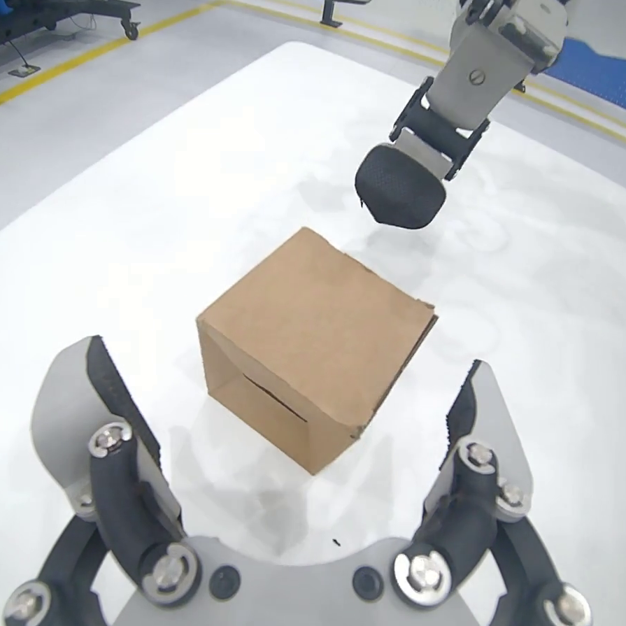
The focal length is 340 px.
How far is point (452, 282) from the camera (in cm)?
29.4
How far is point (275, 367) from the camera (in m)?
0.13
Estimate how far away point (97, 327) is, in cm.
21.3
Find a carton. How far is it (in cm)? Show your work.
Pixel: (315, 348)
Edges: (236, 283), (384, 400)
Size in pixels = √((384 - 236)² + (400 - 283)²) = 189 px
Physical size ≈ 8.0 cm
Distance = focal length × physical size / size in pixels = 340 × 8.0 / 189 = 14.4 cm
